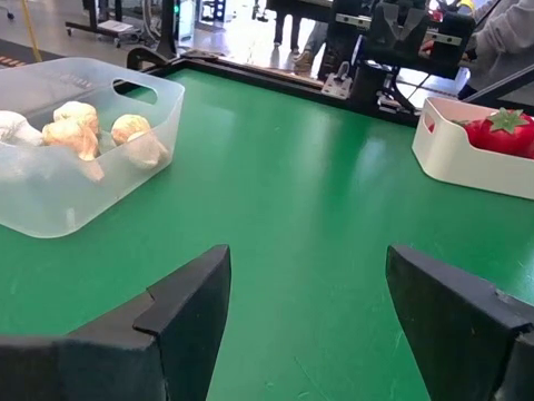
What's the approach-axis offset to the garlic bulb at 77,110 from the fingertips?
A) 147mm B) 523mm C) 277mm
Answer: C
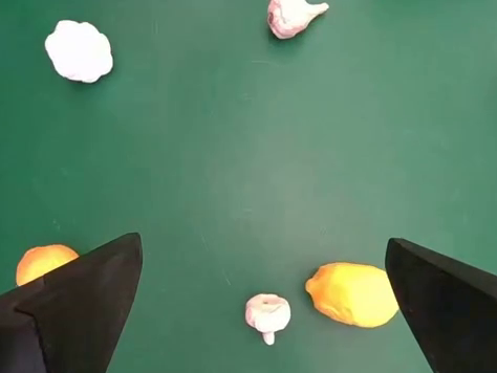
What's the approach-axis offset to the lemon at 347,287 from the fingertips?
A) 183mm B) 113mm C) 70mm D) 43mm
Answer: B
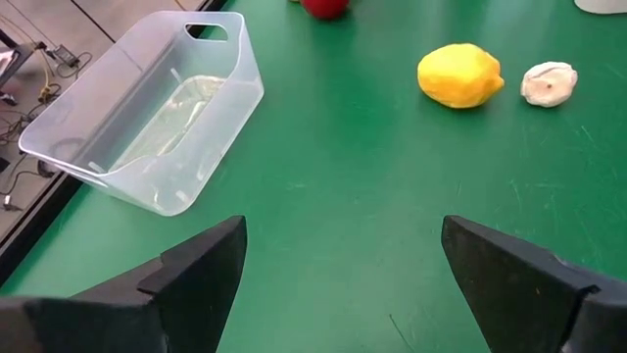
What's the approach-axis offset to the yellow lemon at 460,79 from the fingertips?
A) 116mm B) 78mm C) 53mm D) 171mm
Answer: D
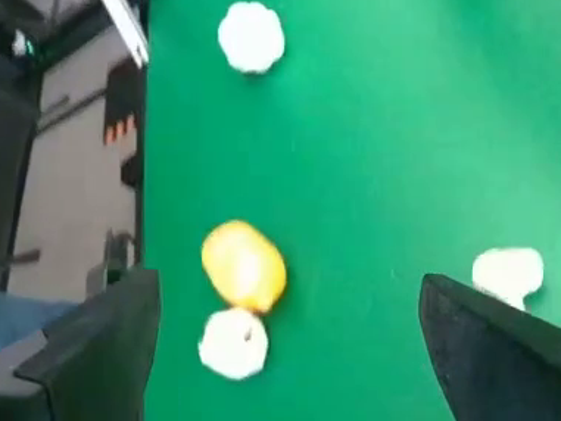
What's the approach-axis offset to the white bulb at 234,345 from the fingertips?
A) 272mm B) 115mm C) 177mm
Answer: C
